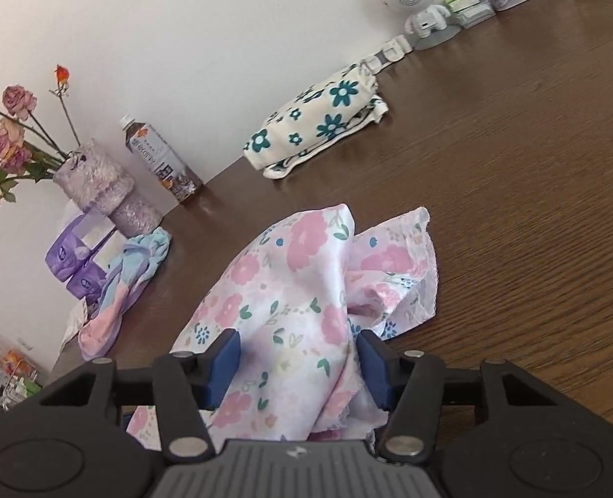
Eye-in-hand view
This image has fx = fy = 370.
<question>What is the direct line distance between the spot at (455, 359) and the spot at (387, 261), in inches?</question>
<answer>About 2.0 inches.</answer>
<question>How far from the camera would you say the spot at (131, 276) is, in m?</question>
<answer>Roughly 0.479 meters from the viewpoint.</answer>
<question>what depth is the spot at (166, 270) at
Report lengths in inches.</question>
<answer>About 18.8 inches.</answer>
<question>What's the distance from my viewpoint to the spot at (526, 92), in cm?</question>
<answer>Looks like 23.5 centimeters.</answer>
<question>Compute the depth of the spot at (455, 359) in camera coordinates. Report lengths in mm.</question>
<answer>Its depth is about 141 millimeters.</answer>
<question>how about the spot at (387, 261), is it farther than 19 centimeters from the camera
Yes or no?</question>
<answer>no</answer>
